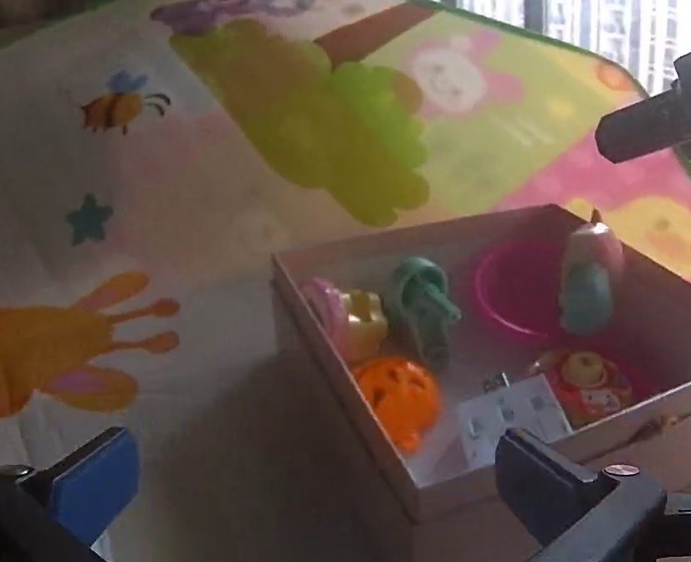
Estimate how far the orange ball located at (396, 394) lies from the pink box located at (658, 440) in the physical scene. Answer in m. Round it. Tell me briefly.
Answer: Close to 0.13 m.
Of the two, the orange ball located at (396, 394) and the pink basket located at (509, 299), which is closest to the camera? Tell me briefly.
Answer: The nearer one is the orange ball.
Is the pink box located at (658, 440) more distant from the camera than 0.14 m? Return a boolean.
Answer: true
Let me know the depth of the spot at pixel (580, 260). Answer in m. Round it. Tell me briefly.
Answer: 0.34 m from the camera.
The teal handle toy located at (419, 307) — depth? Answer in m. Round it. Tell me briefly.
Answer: 0.35 m or so.
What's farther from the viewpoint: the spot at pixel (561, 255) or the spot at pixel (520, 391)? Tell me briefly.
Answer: The spot at pixel (561, 255).
